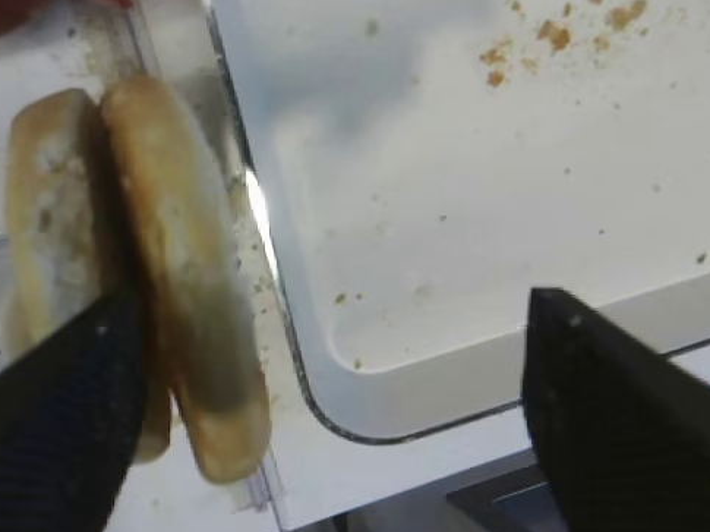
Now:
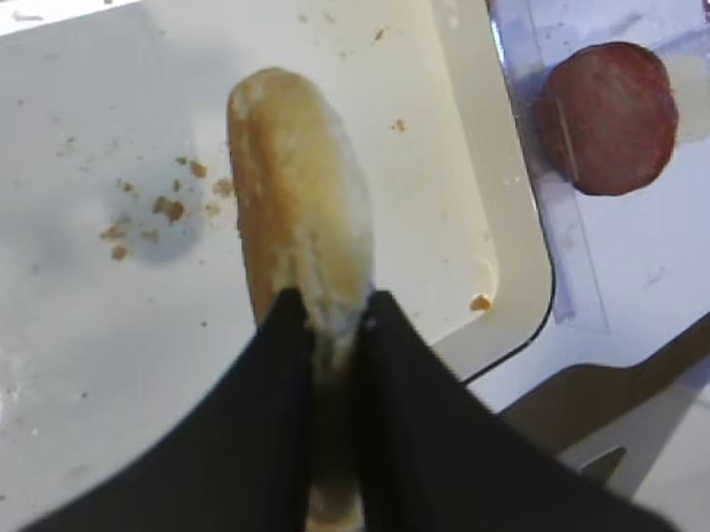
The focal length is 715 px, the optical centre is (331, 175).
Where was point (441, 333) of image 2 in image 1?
out of view
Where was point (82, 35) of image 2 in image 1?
out of view
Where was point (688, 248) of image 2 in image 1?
out of view
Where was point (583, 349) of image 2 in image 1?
out of view
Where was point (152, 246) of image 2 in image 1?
[529, 77]
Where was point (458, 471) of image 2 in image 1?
on the gripper
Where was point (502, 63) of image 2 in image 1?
out of view
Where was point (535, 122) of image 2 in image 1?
out of view
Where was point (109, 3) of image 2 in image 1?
out of view
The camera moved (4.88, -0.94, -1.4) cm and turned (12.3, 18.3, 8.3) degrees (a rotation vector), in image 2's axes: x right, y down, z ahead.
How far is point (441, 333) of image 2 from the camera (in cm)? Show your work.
Match in image 1: out of view, so can't triangulate
Estimated depth ≈ 31.6 cm
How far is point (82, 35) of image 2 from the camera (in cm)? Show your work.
Match in image 1: out of view, so can't triangulate
Estimated depth ≈ 24.0 cm
